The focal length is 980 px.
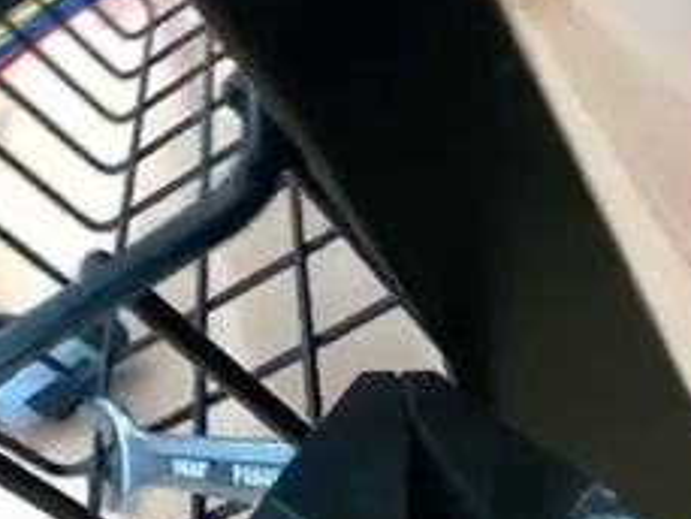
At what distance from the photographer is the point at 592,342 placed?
0.349 ft

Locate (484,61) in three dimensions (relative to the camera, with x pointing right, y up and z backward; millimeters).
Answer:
(12, 17, -84)

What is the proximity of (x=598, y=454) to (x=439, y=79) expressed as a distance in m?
0.054

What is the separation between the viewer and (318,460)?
8.1 cm

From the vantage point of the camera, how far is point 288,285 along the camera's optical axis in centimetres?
28.7

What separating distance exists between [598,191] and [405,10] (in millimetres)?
178

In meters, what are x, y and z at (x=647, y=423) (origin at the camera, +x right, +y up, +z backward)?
(0.035, -0.019, -0.116)

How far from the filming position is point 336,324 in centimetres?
26.2

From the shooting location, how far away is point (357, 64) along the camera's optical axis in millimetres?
82

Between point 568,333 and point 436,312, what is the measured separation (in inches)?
0.64

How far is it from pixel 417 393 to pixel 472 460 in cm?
1.7

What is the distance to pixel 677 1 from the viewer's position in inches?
11.22

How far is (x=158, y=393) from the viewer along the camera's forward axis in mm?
282

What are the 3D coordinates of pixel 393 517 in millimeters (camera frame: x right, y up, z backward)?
(3, -19, -72)

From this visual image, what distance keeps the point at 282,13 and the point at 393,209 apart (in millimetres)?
22

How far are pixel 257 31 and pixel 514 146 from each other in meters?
0.027

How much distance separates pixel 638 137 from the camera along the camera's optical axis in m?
0.255

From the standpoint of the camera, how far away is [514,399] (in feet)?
0.354
